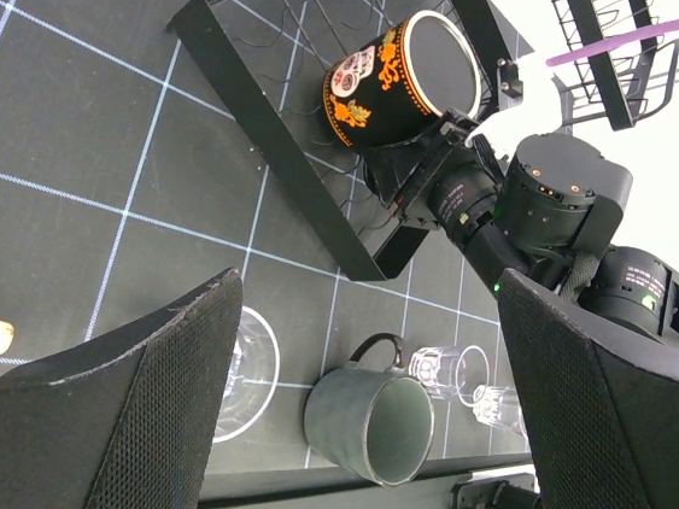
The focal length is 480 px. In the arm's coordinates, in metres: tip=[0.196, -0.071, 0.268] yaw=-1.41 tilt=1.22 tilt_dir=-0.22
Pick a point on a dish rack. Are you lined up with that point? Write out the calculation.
Dish rack: at (589, 19)
Going straight down, the gripper lands at: (107, 294)
Error right in the picture ≈ 0.261 m
Error up in the picture ≈ 0.220 m
Picture right, in the arm's axes = (cos(yaw), sin(yaw)) = (cos(-1.41), sin(-1.41)) = (0.160, -0.987)
Picture up, in the arm's axes = (-sin(yaw), cos(yaw)) = (0.987, 0.160)
Move = error right × picture right + error up × picture up = 0.261 × (0.160, -0.987) + 0.220 × (0.987, 0.160) = (0.259, -0.222) m
Goal = tip + move = (0.196, -0.071) + (0.259, -0.222) = (0.455, -0.293) m
Distance to move = √(0.259² + (-0.222)²) = 0.341 m
Lined up (within 0.02 m)? 0.341 ≥ 0.02, so no
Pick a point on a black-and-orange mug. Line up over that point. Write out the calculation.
Black-and-orange mug: at (417, 71)
Going straight down, the gripper lands at: (107, 294)
Error right in the picture ≈ 0.169 m
Error up in the picture ≈ 0.178 m
Picture right, in the arm's axes = (cos(yaw), sin(yaw)) = (cos(-1.41), sin(-1.41)) = (0.160, -0.987)
Picture up, in the arm's axes = (-sin(yaw), cos(yaw)) = (0.987, 0.160)
Move = error right × picture right + error up × picture up = 0.169 × (0.160, -0.987) + 0.178 × (0.987, 0.160) = (0.203, -0.138) m
Goal = tip + move = (0.196, -0.071) + (0.203, -0.138) = (0.399, -0.209) m
Distance to move = √(0.203² + (-0.138)²) = 0.245 m
Lined up before the move (within 0.02 m)? 0.245 ≥ 0.02, so no
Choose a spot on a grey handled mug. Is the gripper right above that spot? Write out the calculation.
Grey handled mug: at (376, 445)
Going straight down, the gripper lands at: (107, 294)
Error right in the picture ≈ 0.232 m
Error up in the picture ≈ -0.136 m
Picture right, in the arm's axes = (cos(yaw), sin(yaw)) = (cos(-1.41), sin(-1.41)) = (0.160, -0.987)
Picture up, in the arm's axes = (-sin(yaw), cos(yaw)) = (0.987, 0.160)
Move = error right × picture right + error up × picture up = 0.232 × (0.160, -0.987) + (-0.136) × (0.987, 0.160) = (-0.097, -0.251) m
Goal = tip + move = (0.196, -0.071) + (-0.097, -0.251) = (0.099, -0.322) m
Distance to move = √((-0.097)² + (-0.251)²) = 0.269 m
Lined up (within 0.02 m)? 0.269 ≥ 0.02, so no
